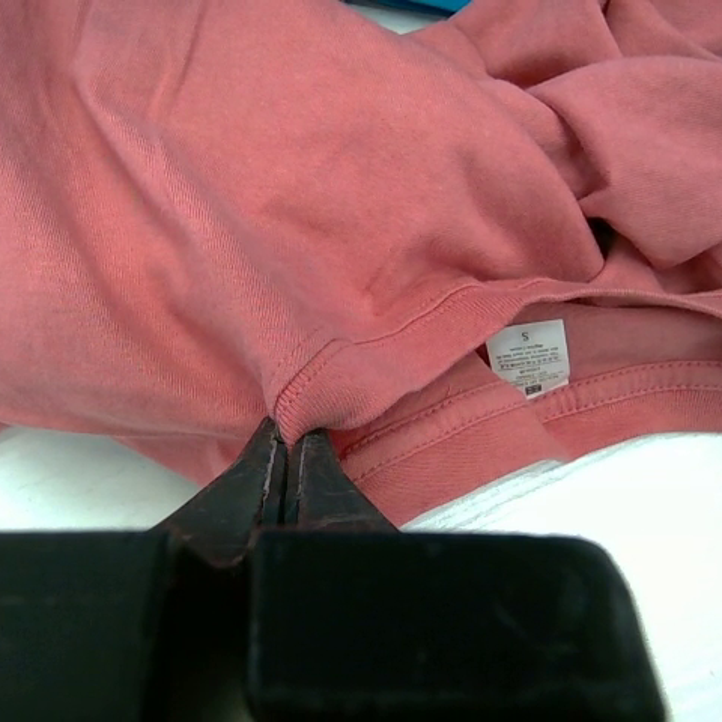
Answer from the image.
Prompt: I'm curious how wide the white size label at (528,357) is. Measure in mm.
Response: 27 millimetres

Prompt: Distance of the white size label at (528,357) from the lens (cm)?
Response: 19.6 centimetres

